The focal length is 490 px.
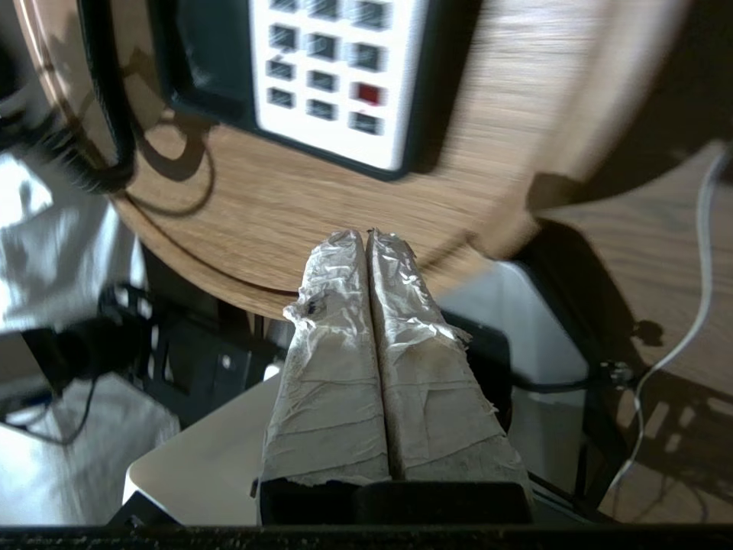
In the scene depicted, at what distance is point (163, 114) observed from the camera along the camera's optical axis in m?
0.307

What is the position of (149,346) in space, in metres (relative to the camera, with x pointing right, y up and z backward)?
(-0.308, -0.101, -0.668)

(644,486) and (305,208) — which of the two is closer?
(305,208)

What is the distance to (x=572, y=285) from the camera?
84.6cm

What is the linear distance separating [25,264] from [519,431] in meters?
0.742

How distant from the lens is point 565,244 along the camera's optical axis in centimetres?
82.6

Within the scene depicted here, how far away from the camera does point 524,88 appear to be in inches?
8.06

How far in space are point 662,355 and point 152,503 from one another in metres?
0.794

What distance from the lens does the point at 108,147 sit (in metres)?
0.350

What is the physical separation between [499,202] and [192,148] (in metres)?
0.196

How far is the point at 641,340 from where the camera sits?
0.829m

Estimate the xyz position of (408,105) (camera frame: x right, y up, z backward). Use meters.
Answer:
(0.016, 0.067, -0.195)

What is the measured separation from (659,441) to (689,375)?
0.141m

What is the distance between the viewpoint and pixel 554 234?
82.7cm

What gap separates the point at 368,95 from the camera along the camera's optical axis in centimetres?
19.7

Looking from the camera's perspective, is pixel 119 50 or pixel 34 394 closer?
pixel 119 50

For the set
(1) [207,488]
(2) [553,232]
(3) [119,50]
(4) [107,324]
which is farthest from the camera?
(2) [553,232]

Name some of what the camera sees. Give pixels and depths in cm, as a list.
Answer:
- keypad (339, 69): 19.6 cm
